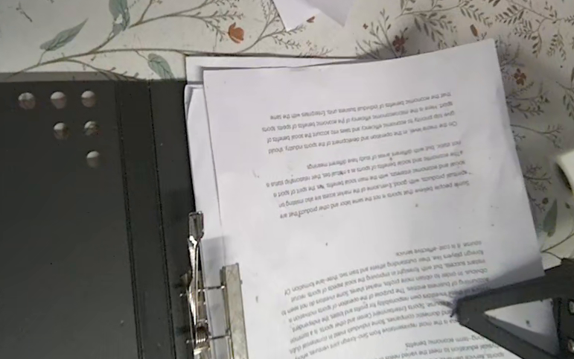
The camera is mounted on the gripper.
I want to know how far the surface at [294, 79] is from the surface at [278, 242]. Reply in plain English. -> Straight-line distance, the surface at [294, 79] to the surface at [278, 242]: 9.7 centimetres.
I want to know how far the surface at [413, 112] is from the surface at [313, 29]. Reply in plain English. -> Straight-line distance, the surface at [413, 112] to the surface at [313, 29]: 9.1 centimetres.
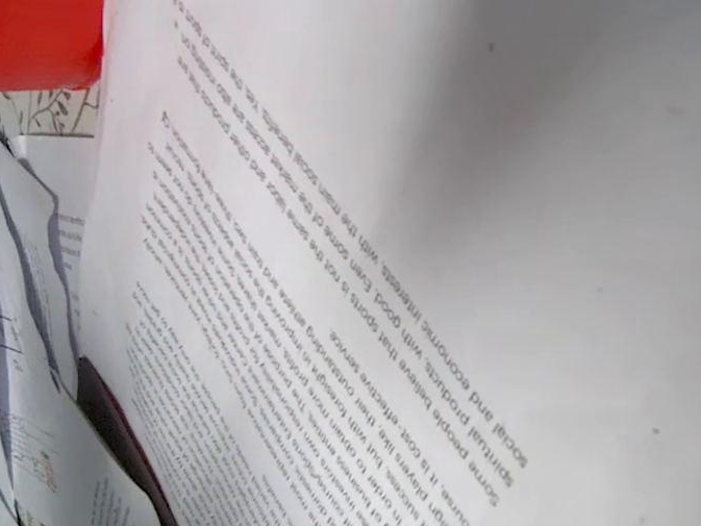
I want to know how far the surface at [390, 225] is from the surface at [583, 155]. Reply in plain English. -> Straight-line distance, the surface at [390, 225] to the surface at [583, 155]: 5.0 centimetres.
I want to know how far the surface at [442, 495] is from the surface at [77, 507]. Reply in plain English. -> Straight-line distance, the surface at [442, 495] to the surface at [77, 507]: 30.3 centimetres.
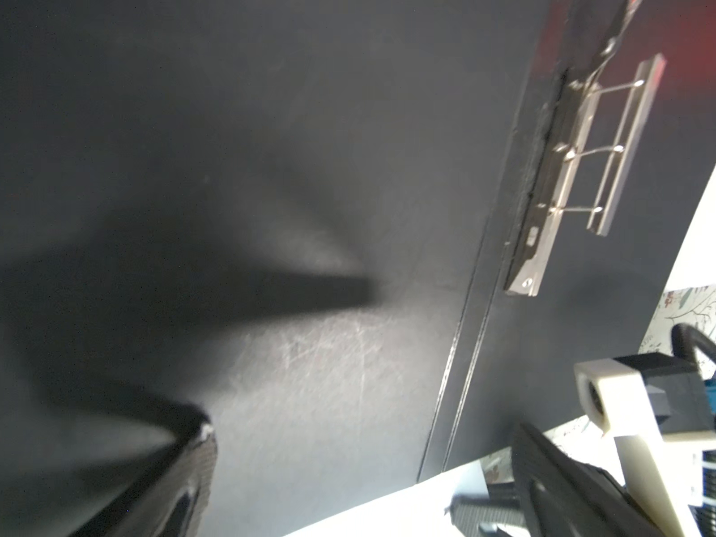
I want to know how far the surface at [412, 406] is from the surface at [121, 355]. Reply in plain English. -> Straight-line distance, the surface at [412, 406] to the surface at [121, 355]: 11.1 centimetres.
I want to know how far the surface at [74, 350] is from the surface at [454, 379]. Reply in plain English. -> Straight-line distance, the surface at [74, 350] to the surface at [454, 379]: 14.1 centimetres.
